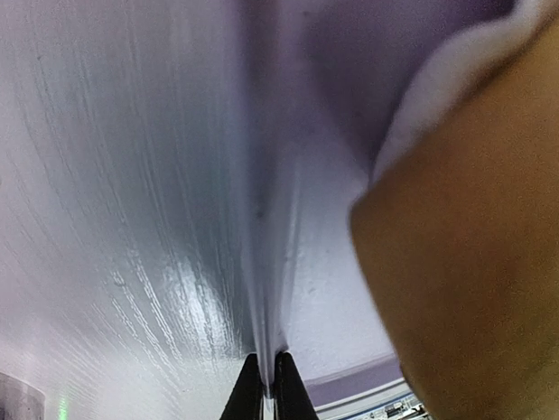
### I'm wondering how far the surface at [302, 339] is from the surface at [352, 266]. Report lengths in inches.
1.4

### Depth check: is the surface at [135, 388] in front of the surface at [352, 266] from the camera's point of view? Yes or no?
no

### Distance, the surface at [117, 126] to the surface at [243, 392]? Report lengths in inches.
2.6

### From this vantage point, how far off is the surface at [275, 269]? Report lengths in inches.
2.6

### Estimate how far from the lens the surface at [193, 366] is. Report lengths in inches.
3.6

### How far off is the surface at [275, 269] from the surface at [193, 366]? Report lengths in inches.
2.1

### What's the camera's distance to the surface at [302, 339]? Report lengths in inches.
3.7

